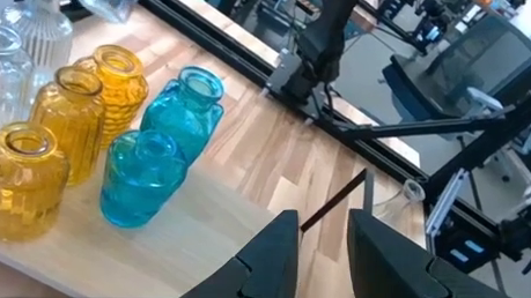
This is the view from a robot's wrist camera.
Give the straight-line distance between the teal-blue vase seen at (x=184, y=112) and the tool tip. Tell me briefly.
Close to 28.6 cm.
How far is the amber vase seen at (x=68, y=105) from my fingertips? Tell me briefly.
28.1 cm in a straight line.
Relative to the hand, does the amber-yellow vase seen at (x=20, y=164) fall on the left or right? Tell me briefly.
Left!
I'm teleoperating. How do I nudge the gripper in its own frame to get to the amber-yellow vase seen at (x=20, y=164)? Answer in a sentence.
It's 20.0 cm to the left, 3.4 cm down and 14.4 cm forward.
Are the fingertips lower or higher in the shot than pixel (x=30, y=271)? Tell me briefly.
In the shot, the fingertips appear higher than pixel (x=30, y=271).
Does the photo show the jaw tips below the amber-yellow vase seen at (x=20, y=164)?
Yep.
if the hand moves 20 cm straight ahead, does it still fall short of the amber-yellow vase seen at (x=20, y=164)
Nope.
